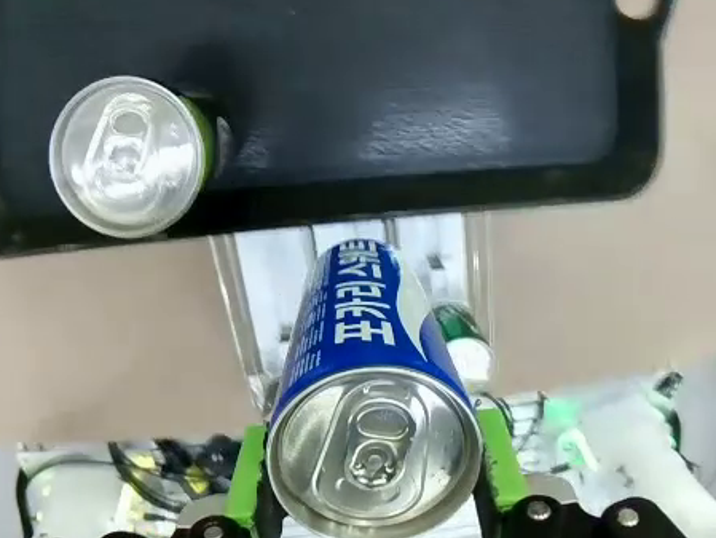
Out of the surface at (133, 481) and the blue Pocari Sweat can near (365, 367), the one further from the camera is the surface at (133, 481).
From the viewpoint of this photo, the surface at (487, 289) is 22.5 inches away.
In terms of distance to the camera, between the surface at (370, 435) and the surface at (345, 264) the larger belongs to the surface at (345, 264).
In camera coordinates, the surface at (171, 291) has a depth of 21.6 inches.
